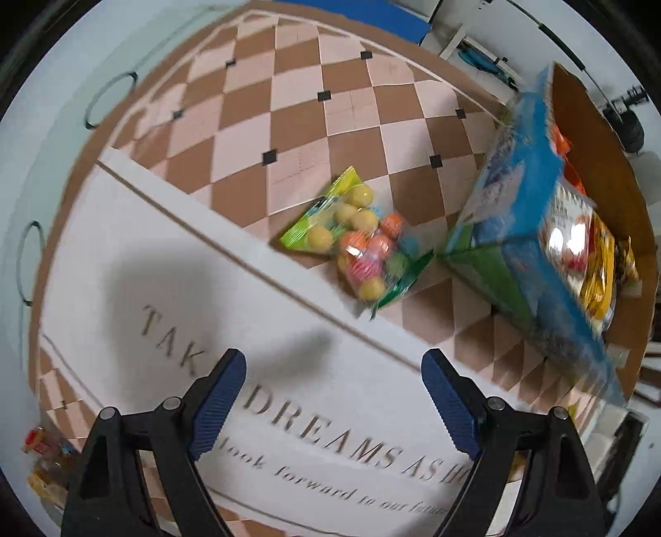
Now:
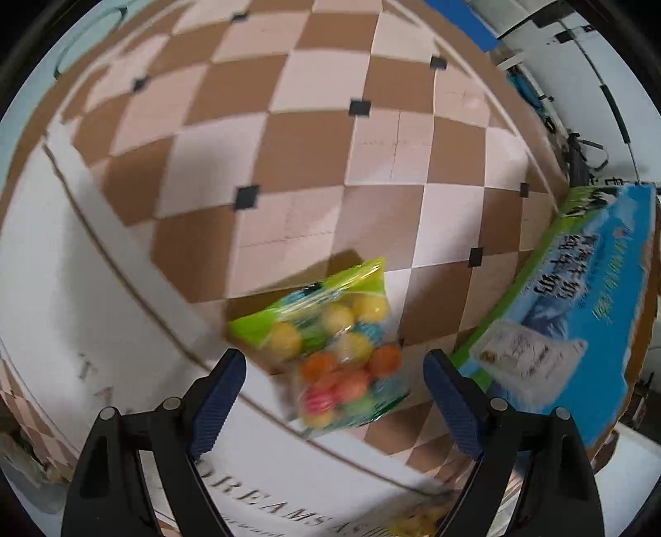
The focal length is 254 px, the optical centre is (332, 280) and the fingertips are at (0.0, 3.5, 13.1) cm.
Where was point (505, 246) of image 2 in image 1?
[459, 152]
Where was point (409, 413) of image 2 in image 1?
[432, 295]
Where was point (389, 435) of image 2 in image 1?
[424, 324]
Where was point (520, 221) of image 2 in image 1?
[466, 134]
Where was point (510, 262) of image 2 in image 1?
[469, 162]
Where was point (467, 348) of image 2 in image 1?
[456, 223]
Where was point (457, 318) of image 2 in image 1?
[440, 202]
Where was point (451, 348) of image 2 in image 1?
[445, 228]
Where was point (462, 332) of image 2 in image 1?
[449, 215]
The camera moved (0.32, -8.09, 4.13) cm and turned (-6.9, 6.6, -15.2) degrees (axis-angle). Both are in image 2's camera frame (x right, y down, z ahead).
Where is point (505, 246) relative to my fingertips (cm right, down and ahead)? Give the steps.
In image 1: (459, 152)
Lens distortion: too large to triangulate
Estimated depth ≈ 14.0 cm
Right of the camera ≈ 11.6 cm
Down from the camera ≈ -2.3 cm
From the fingertips = (right, down, depth) − fingertips = (11.6, -2.3, 14.0) − (0.0, 3.5, 13.1) = (11.6, -5.8, 0.9) cm
Between the fingers? no
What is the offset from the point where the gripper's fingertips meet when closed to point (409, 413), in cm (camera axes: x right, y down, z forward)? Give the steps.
In image 1: (432, 295)
Lens distortion: too large to triangulate
Estimated depth ≈ 13.9 cm
Right of the camera ≈ 4.9 cm
Down from the camera ≈ 8.4 cm
From the fingertips = (right, down, depth) − fingertips = (4.9, 8.4, 13.9) − (0.0, 3.5, 13.1) = (4.9, 4.9, 0.8) cm
Between the fingers? no
